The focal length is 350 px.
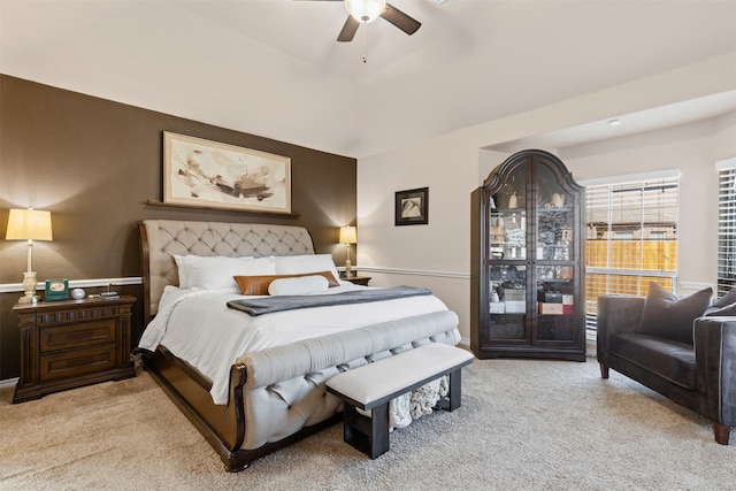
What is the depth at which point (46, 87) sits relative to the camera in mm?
3129

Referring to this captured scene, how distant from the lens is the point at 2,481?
180 centimetres

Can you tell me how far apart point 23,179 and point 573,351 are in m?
5.50

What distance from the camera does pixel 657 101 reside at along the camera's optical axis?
298 centimetres

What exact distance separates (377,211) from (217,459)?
3.96 metres

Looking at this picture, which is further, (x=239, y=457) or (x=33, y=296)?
(x=33, y=296)

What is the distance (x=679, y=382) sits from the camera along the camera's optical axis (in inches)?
93.0

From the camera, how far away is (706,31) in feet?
8.41

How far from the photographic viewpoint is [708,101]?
2.87m

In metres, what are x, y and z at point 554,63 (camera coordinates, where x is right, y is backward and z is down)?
(1.73, -3.20, -1.68)

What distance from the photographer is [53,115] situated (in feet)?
10.4

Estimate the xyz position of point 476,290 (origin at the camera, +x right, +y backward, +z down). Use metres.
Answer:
(1.23, -3.90, 0.51)

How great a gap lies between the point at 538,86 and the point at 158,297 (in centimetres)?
437

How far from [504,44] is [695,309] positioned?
2745 millimetres

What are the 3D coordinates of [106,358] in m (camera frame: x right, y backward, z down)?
(-2.31, -3.05, 1.00)

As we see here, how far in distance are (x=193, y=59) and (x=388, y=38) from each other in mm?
1896

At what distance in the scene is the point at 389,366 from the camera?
7.18 feet

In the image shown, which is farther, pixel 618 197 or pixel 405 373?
pixel 618 197

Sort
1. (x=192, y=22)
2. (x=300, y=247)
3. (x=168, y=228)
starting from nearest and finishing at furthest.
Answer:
1. (x=192, y=22)
2. (x=168, y=228)
3. (x=300, y=247)

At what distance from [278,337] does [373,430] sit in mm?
759

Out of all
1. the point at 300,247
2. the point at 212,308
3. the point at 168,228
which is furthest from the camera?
the point at 300,247

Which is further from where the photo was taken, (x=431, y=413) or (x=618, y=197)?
(x=618, y=197)

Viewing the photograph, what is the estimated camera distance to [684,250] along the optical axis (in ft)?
11.2
